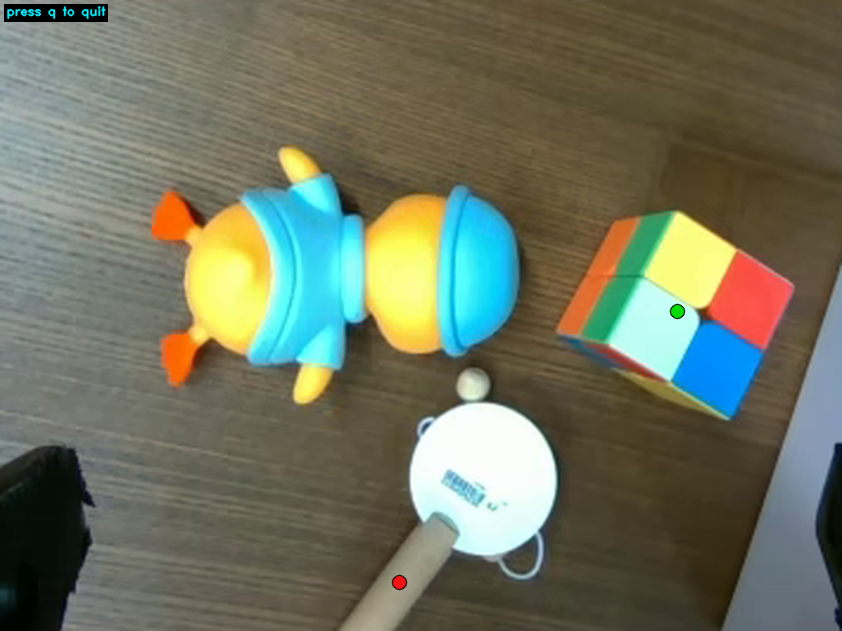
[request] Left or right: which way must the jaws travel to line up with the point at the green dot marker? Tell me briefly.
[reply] Pretty sure it's right.
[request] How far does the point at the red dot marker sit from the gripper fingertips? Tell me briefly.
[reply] Distance is 18 centimetres.
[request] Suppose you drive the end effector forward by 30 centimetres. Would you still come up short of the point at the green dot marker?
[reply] No.
